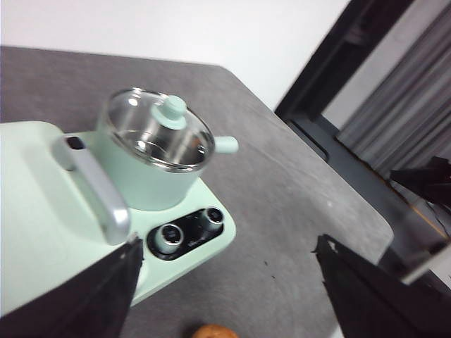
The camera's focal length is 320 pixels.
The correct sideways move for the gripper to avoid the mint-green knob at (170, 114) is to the right.
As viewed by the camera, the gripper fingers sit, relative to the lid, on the right.
